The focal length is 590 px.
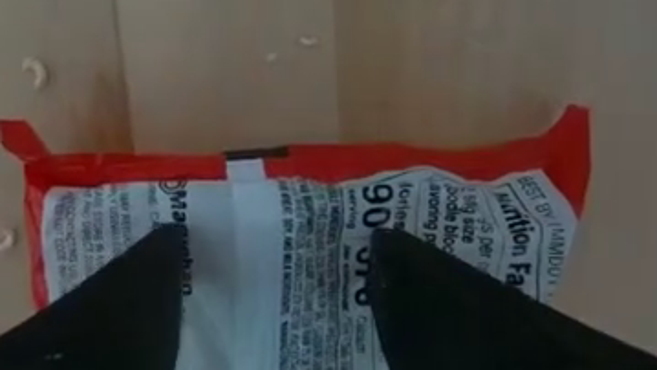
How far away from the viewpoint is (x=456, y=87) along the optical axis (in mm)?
132

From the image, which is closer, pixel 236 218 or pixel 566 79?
pixel 236 218

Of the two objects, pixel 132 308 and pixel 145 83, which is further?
pixel 145 83

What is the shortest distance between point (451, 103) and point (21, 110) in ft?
0.312

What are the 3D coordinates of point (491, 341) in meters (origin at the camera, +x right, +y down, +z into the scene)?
(0.018, 0.017, 0.071)

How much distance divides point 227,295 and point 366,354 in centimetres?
3.1

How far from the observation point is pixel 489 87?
0.436ft

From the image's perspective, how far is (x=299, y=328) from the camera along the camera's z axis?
114 mm

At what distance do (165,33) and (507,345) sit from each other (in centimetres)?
9.1

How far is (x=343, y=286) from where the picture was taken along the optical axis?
0.372 ft

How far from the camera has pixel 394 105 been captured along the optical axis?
0.432ft

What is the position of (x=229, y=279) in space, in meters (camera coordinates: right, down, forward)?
(-0.018, 0.017, 0.108)

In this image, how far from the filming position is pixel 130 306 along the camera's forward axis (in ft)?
0.232

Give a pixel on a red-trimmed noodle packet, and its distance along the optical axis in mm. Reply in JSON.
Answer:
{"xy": [465, 213], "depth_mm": 113}

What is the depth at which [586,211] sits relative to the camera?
0.143 m

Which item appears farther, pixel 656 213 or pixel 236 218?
pixel 656 213

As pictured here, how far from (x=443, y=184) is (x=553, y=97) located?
0.129 feet

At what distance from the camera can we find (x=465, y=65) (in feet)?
0.430
